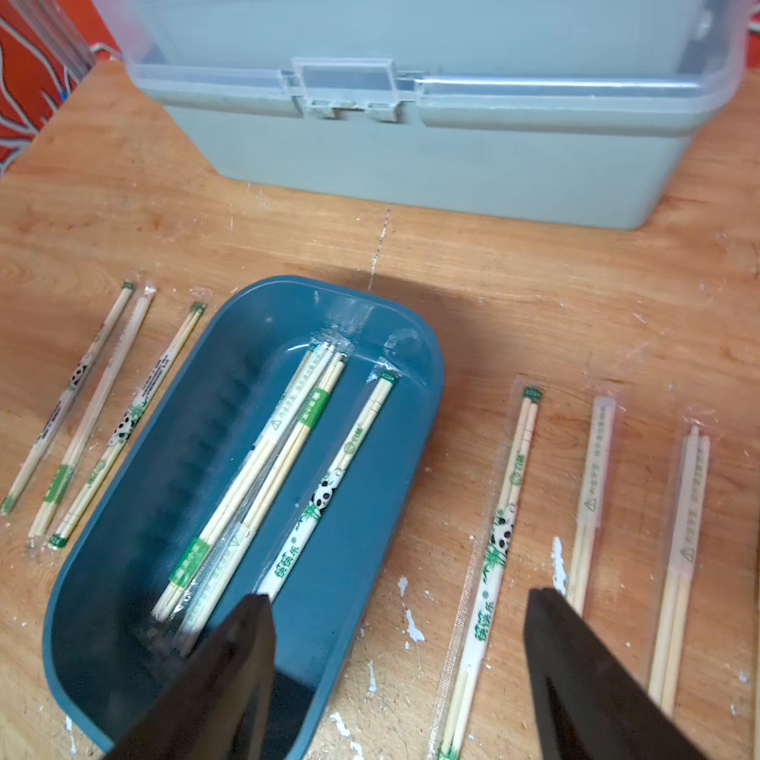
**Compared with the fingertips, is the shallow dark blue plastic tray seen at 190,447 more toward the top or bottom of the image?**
The shallow dark blue plastic tray seen at 190,447 is nearer the top of the image than the fingertips.

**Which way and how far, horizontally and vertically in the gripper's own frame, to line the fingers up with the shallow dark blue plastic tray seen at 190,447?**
You'd move 14.5 cm left and 8.6 cm down.

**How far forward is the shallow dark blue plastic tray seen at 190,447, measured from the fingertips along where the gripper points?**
Still 17.4 cm.

